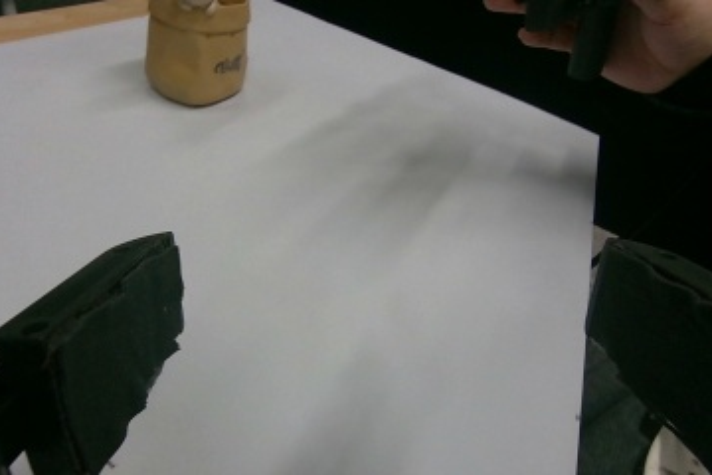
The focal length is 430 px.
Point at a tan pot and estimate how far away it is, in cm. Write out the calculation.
Pixel: (196, 44)
Edges: (147, 52), (246, 52)
Span in the image = 246 − 147 = 99 px
Actual span ≈ 7.6 cm
Depth = focal length × actual span / span in the image = 430 × 7.6 / 99 = 33.0 cm
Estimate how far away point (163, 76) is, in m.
0.335
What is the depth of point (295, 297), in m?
0.232
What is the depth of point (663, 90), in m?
0.306
